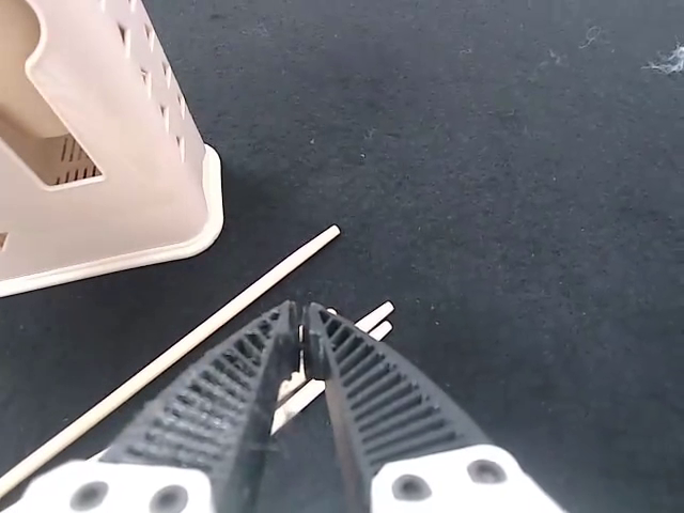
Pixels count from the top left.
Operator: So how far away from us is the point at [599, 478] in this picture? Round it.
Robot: 0.15 m
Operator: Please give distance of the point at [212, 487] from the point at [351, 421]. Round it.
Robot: 0.03 m
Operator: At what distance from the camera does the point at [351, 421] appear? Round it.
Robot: 0.09 m
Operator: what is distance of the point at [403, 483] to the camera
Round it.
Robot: 0.08 m
